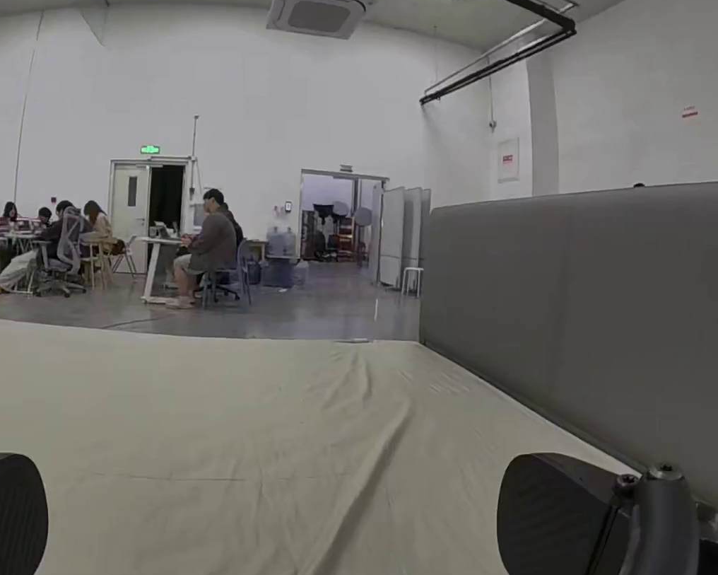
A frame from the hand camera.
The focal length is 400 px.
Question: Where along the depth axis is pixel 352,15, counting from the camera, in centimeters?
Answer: about 371.1 centimeters

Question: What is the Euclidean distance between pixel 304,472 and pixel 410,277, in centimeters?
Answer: about 643.0 centimeters

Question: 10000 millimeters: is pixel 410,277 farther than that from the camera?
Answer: no

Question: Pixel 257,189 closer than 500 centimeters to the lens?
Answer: no

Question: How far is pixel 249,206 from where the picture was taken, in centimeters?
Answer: about 693.6 centimeters

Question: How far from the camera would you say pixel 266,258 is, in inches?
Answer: about 255.8 inches

